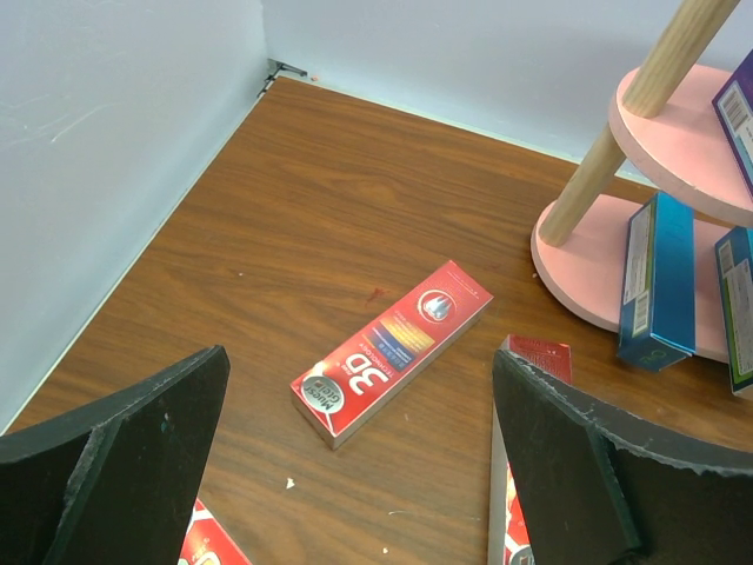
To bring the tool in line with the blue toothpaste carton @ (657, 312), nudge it right.
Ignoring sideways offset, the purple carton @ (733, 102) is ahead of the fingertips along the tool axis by 25.1 cm.
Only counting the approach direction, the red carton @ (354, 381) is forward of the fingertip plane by 10.8 cm.
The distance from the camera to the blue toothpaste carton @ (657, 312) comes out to 39.5 cm.
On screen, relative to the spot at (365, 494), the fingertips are higher.
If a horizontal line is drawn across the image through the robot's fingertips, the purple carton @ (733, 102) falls above it.
